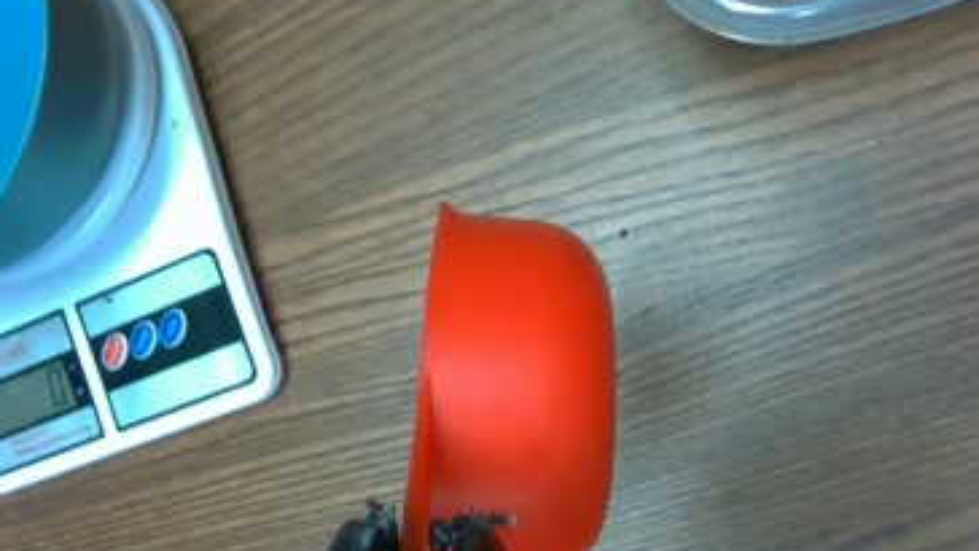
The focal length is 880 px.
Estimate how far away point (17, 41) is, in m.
0.358
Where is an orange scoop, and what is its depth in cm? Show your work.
Position in the image: (515, 404)
Edges: (419, 386), (615, 407)
Size in the image = √((615 - 419)² + (407 - 386)²) = 197 px
True size ≈ 3.0 cm
Distance from the camera = focal length × true size / size in the image = 880 × 3.0 / 197 = 13.4 cm
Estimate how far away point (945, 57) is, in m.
0.295
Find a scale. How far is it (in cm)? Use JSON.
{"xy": [103, 348], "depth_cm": 35.6}
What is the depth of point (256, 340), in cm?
33.9
